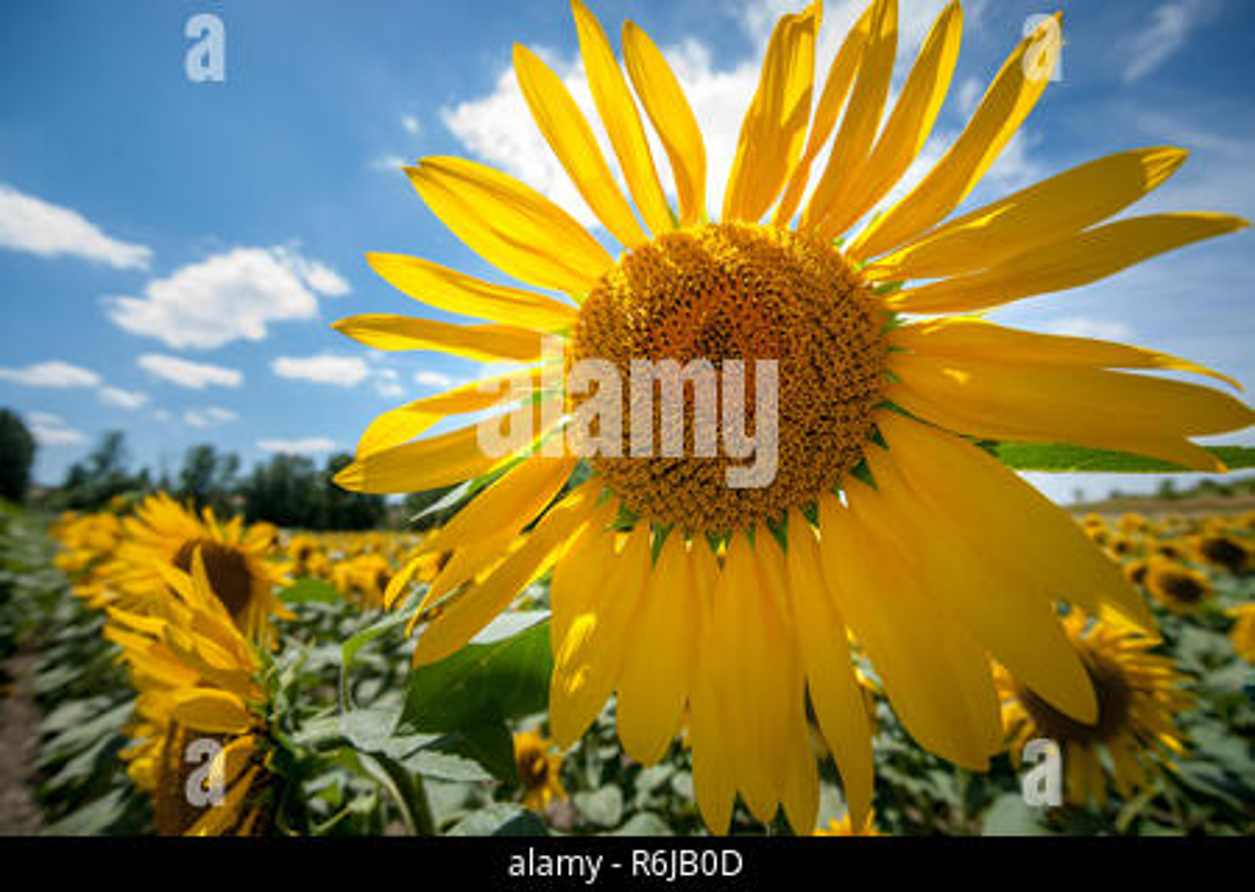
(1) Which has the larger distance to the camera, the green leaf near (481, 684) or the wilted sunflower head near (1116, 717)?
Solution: wilted sunflower head
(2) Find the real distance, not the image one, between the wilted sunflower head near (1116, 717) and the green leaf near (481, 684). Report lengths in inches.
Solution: 25.0
